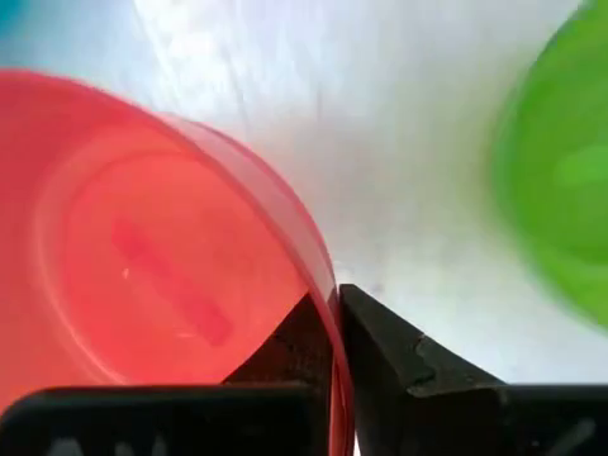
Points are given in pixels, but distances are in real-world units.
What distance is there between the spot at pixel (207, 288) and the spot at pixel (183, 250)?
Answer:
Looks like 0.015 meters.
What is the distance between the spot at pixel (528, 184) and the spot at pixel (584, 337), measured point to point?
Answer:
approx 0.070 meters
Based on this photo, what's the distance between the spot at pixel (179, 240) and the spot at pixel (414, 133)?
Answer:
They're about 0.097 meters apart.
